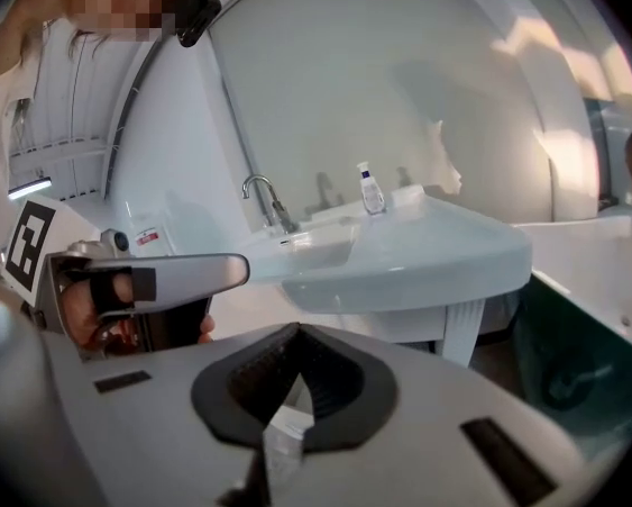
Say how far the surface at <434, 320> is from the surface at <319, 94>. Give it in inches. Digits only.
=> 34.9
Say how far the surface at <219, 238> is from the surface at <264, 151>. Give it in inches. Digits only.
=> 22.0
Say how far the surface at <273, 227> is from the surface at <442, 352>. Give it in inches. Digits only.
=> 27.1
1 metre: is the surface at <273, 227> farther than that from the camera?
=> no
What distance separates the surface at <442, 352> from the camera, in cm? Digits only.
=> 19.4
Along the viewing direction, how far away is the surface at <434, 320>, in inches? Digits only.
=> 7.2
